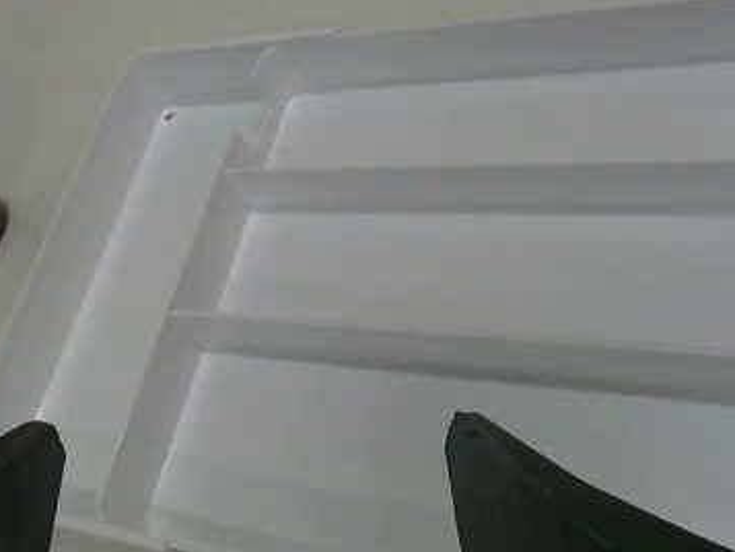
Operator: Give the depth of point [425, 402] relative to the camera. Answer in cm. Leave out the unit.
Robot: 33.8
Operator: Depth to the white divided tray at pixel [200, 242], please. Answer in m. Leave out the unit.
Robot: 0.389
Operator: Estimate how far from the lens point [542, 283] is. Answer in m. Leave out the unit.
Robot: 0.350
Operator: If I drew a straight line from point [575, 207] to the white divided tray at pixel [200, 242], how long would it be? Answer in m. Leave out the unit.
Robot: 0.172
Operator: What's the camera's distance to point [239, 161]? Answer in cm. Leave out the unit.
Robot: 41.6
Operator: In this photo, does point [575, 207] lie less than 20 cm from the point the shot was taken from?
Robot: no
